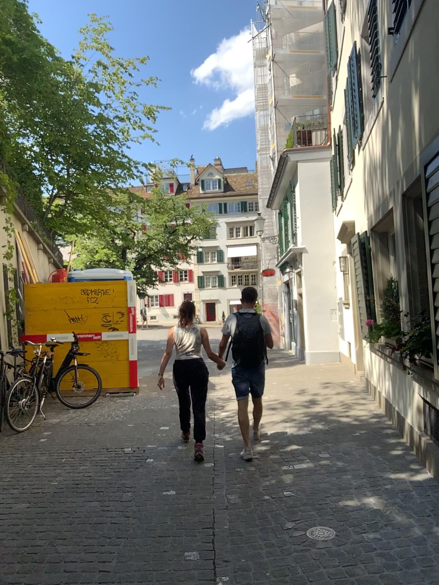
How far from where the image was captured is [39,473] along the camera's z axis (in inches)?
181

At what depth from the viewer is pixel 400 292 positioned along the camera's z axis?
4805 millimetres

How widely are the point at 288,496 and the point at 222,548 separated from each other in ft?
2.94

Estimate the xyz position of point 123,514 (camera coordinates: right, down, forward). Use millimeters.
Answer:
(-713, 1645, 3613)

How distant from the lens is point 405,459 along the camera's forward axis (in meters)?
4.34

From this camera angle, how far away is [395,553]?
2.83 metres

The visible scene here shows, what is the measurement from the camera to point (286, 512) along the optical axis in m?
3.52

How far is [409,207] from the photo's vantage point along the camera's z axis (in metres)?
4.28

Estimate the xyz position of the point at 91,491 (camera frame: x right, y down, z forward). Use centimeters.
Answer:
(-108, 167, 409)

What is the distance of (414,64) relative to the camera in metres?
3.78

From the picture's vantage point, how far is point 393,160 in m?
4.56

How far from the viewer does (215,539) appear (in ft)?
10.5

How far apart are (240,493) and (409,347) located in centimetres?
185

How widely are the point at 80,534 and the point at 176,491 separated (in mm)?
941

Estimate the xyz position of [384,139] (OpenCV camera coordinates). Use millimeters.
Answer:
(1635, -1512, 4902)
